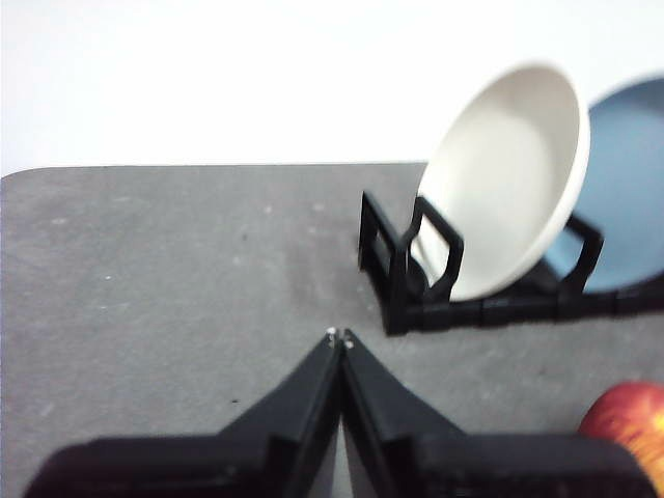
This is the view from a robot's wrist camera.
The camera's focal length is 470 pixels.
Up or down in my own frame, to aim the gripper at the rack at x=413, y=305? down
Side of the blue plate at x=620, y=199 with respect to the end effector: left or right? right
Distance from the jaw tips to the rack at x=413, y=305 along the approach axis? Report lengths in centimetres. 22.7
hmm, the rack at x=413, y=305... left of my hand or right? right
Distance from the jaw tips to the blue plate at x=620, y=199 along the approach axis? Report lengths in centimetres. 30.8
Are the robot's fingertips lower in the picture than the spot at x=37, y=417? no
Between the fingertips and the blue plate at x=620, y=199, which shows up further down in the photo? the fingertips
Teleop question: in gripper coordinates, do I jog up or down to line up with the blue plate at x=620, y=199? down
